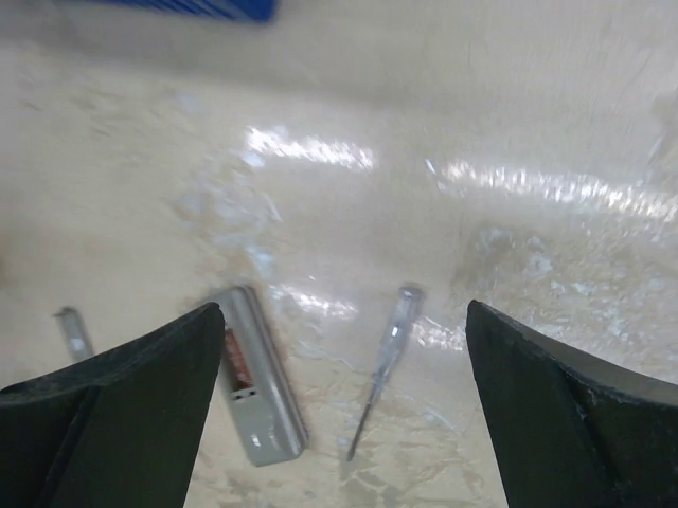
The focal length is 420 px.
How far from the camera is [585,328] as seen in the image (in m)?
0.241

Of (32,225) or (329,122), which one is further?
(32,225)

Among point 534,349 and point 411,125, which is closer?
point 534,349

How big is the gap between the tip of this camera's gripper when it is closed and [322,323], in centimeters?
14.9

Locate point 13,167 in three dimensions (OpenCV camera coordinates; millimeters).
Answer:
(-312, -87, 384)

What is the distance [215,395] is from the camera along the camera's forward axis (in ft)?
1.083

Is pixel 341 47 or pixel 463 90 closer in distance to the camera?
pixel 463 90

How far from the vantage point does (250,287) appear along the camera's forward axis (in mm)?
312

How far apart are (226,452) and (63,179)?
0.276 meters

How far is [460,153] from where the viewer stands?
0.255 m

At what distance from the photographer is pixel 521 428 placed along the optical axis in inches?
3.96

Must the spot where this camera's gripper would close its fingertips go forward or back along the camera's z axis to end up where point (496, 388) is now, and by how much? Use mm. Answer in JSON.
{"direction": "back", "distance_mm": 32}

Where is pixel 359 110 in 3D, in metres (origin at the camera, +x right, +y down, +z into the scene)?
(0.008, -0.098, 0.273)

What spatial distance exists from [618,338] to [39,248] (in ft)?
1.534

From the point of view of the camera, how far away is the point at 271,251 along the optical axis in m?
0.303

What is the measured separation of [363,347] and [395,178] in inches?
4.57

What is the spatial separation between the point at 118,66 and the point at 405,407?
0.346m

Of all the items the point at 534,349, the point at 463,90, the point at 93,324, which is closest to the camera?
the point at 534,349

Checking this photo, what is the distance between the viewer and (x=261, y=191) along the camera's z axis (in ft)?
0.989

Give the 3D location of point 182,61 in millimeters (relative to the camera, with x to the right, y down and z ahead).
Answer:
(-125, -151, 314)

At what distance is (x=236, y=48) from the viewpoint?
0.298 m

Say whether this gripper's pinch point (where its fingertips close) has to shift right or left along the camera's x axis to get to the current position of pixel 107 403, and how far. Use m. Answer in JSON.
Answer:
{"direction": "left", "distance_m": 0.043}

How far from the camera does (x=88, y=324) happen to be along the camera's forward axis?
370 mm

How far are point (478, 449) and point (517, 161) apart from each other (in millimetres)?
183

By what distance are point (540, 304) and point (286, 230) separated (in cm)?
17.3

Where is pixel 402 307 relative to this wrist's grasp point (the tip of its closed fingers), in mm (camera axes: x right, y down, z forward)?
(37, 13, 126)

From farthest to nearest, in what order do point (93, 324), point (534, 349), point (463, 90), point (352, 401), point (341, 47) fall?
point (93, 324)
point (352, 401)
point (341, 47)
point (463, 90)
point (534, 349)
